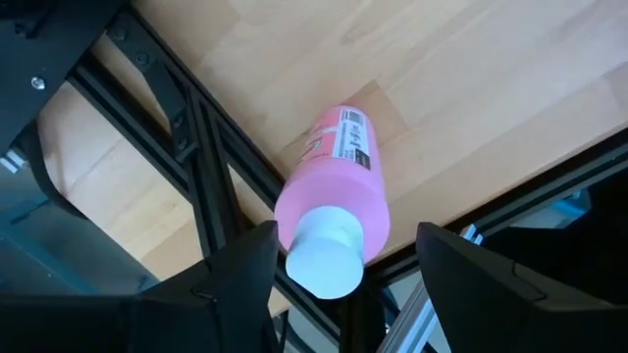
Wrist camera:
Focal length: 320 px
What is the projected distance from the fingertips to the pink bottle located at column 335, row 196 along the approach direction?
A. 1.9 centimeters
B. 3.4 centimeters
A.
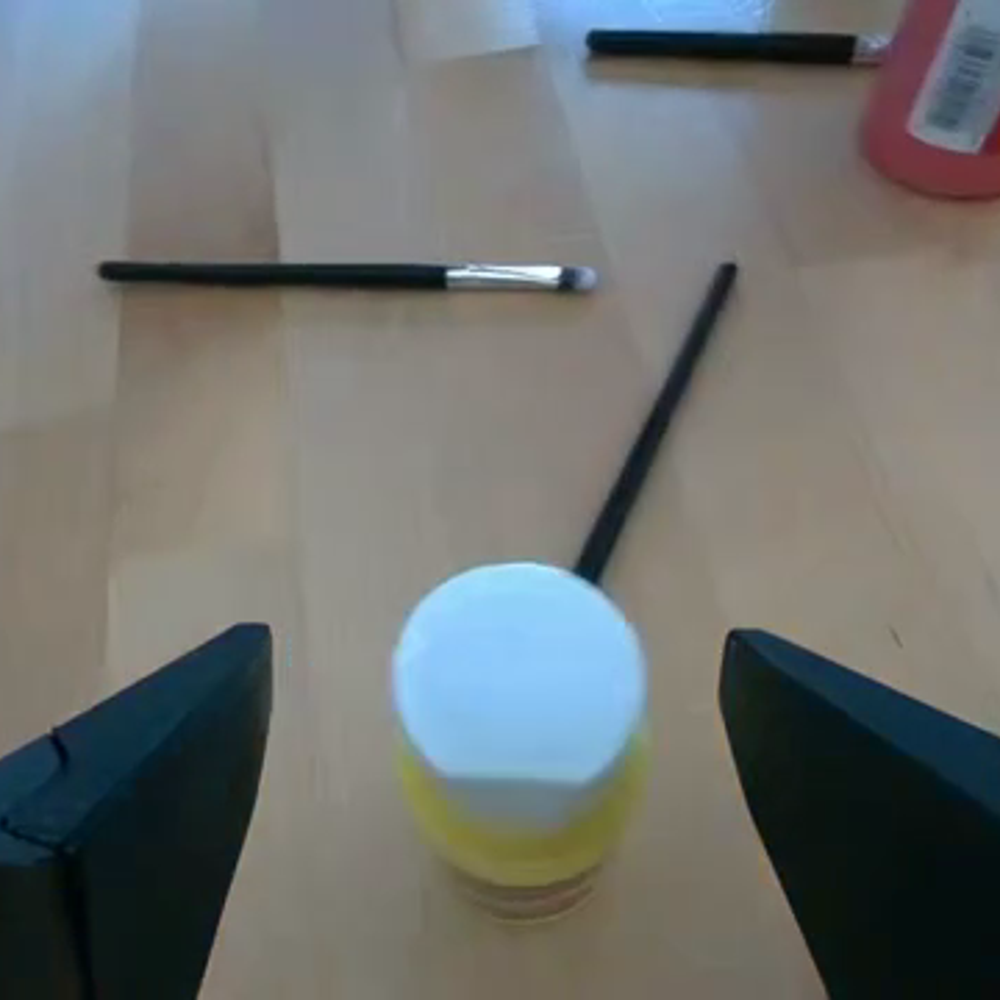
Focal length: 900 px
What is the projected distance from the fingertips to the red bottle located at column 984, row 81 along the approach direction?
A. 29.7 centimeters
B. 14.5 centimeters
B.
